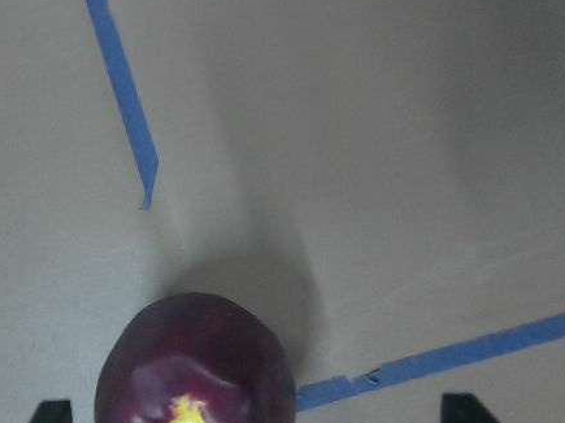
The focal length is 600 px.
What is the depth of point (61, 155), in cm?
27.1
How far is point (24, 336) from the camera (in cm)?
27.5
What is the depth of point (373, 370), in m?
0.259
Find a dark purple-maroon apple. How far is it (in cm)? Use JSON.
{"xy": [195, 393], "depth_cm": 20.5}
